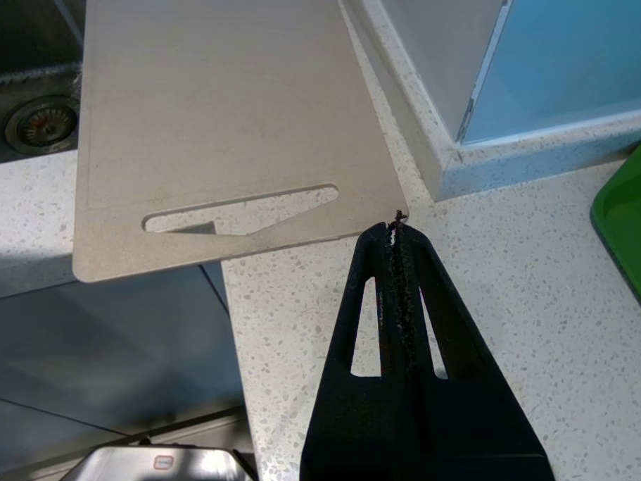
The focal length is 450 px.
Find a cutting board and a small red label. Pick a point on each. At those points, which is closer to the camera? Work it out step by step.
Cutting board: at (229, 120), depth ≈ 39.3 cm
Small red label: at (164, 462), depth ≈ 84.1 cm
Compare the depths: 39.3 < 84.1
Closer: cutting board
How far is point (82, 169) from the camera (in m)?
0.37
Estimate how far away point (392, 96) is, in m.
0.39
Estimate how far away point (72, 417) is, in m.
0.77
